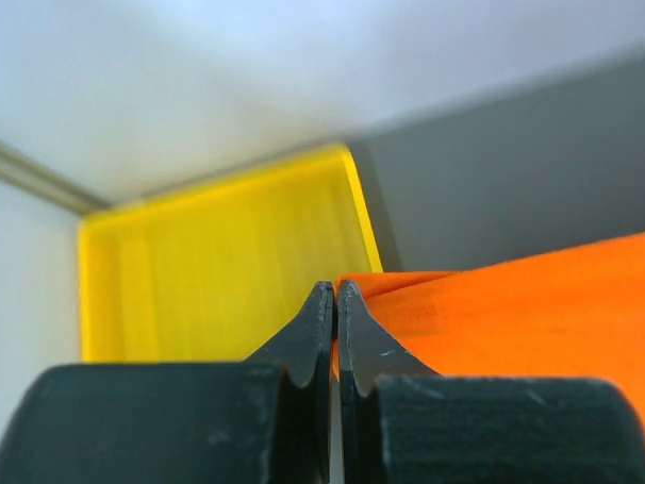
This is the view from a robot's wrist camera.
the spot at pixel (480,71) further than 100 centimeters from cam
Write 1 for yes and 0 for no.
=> 0
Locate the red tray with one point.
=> No red tray in view, so I can't say.
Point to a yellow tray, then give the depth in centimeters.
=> (200,280), 56 centimeters
